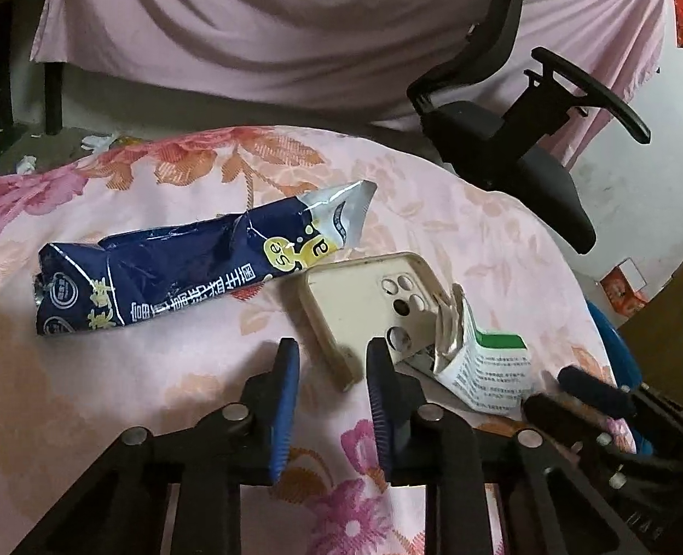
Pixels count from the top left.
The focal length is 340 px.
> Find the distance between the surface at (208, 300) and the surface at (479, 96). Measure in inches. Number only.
41.8
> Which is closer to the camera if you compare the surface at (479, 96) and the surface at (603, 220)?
surface at (479, 96)
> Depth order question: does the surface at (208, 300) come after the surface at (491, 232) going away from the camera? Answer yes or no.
No
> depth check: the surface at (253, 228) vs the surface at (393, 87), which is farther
surface at (393, 87)
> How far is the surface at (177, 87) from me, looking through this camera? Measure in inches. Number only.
28.7
